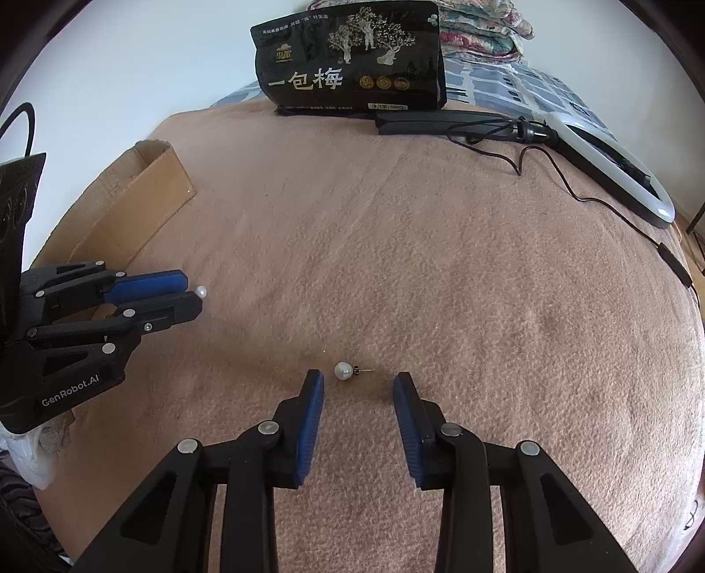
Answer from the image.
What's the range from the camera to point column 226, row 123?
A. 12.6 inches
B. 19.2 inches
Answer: A.
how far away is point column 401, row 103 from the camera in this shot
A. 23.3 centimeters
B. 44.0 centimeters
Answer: A.
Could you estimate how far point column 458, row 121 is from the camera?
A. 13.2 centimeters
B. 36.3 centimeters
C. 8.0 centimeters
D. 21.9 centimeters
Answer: D.
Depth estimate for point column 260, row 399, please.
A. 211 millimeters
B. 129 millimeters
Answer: B.
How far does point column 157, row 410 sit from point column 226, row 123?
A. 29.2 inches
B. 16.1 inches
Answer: B.
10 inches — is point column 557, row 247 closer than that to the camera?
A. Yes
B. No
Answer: A.
